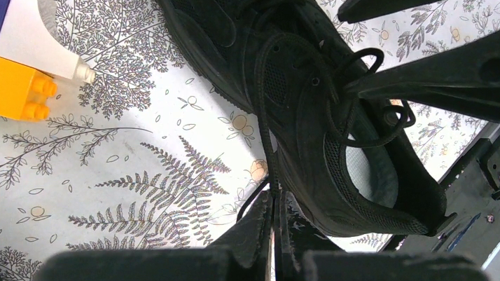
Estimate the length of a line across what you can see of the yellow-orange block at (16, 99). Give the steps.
Physical size: about 3.2 cm
Edges: (10, 118), (27, 66)
Size in the image = sqrt((27 - 10)^2 + (118 - 66)^2) = 55 px
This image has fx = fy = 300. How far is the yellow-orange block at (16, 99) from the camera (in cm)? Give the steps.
Distance = focal length * physical size / size in the image = 300 * 3.2 / 55 = 17.5 cm
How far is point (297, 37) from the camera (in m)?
0.167
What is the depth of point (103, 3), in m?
0.211
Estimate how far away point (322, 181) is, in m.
0.197
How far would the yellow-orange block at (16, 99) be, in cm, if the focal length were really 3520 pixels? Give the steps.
Distance = focal length * physical size / size in the image = 3520 * 3.2 / 55 = 204.8 cm
